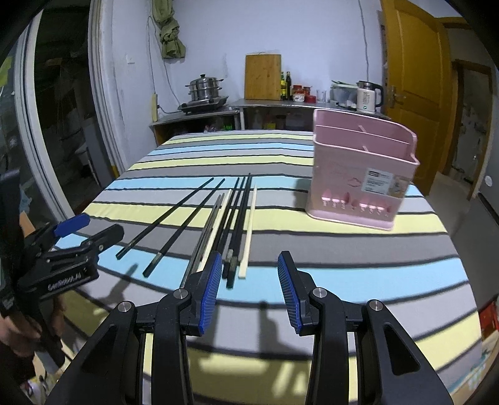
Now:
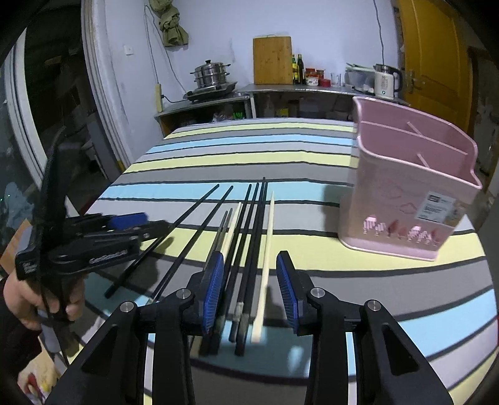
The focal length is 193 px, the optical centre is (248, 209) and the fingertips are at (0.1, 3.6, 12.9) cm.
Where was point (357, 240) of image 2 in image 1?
[319, 212]
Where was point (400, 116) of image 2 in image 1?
[354, 121]
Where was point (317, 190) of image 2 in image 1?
[291, 182]
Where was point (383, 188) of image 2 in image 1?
[334, 169]
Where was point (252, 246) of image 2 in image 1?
[239, 217]
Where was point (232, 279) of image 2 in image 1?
[224, 237]
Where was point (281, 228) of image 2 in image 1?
[261, 205]
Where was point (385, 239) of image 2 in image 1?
[341, 210]
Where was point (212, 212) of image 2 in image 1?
[208, 196]
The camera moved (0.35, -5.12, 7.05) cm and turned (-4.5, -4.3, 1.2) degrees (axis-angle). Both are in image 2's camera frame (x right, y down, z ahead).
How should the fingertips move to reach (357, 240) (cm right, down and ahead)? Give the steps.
Match in image 1: (319, 212)
Lens distortion: too large to triangulate
Depth ≈ 17.8 cm
Right of the camera ≈ 11.6 cm
Down from the camera ≈ 3.3 cm
From the fingertips = (right, down, depth) − fingertips = (11.6, 3.3, 17.8) − (0.1, 3.6, 12.9) = (11.5, -0.3, 4.9) cm
Between the fingers? no
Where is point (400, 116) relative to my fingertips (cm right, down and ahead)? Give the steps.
Match in image 1: (354, 121)
Lens distortion: too large to triangulate
Depth ≈ 14.5 cm
Right of the camera ≈ 17.2 cm
Down from the camera ≈ -10.5 cm
From the fingertips = (right, down, depth) − fingertips = (17.2, -10.5, 14.5) − (0.1, 3.6, 12.9) = (17.1, -14.1, 1.6) cm
Between the fingers? no
